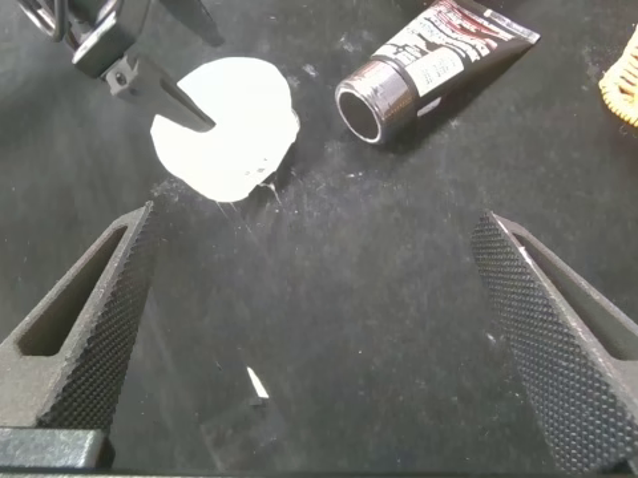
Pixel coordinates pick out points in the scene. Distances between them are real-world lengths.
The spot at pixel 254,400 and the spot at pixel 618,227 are 22.5 cm apart.
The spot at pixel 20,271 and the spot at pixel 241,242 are 20.1 cm apart.
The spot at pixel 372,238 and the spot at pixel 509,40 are 15.8 cm apart.
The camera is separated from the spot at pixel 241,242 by 29.9 cm.
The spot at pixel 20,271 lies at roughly 34.1 cm from the camera.
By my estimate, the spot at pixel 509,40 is 29.1 cm from the camera.
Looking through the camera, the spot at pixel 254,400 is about 25.7 cm away.
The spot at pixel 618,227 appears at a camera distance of 24.3 cm.
